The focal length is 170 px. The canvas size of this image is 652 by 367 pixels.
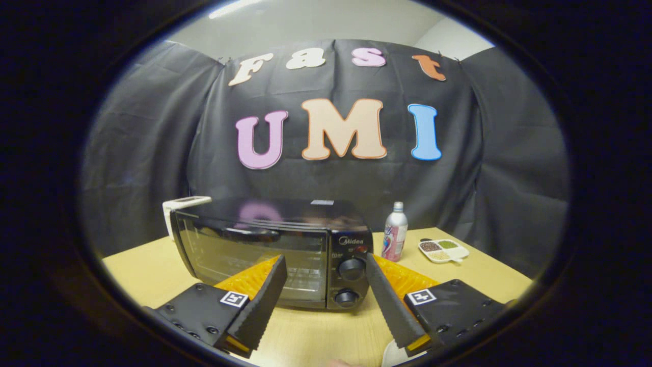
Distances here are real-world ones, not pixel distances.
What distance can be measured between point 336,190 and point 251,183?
0.39m

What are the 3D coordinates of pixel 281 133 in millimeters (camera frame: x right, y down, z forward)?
(-208, -283, 667)

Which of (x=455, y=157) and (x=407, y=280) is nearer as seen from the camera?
(x=407, y=280)

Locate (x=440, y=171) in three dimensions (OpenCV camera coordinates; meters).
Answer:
(0.502, -0.099, 0.631)

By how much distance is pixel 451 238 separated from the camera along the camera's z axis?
493mm

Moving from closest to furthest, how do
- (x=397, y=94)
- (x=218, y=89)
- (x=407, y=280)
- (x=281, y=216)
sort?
(x=407, y=280)
(x=281, y=216)
(x=397, y=94)
(x=218, y=89)

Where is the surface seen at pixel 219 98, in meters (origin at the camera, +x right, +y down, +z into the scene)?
(-0.656, -0.623, 0.676)

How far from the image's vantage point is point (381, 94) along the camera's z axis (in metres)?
0.61

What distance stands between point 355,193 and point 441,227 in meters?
0.49

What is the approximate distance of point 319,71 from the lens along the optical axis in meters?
0.63

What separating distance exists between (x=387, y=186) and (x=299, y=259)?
0.56 metres

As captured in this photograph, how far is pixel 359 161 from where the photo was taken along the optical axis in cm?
65.8

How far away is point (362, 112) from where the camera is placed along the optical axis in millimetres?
630

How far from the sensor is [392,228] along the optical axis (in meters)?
0.40

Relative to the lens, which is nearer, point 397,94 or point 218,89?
point 397,94

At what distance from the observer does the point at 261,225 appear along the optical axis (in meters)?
0.20

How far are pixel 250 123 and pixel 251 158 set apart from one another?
0.20 metres

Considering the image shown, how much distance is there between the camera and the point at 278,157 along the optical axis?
68.1 cm

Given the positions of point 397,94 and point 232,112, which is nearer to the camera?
point 397,94

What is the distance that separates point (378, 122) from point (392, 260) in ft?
1.96

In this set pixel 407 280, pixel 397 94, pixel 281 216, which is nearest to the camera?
pixel 407 280

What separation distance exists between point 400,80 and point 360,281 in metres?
0.91

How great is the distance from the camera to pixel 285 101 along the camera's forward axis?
2.141ft
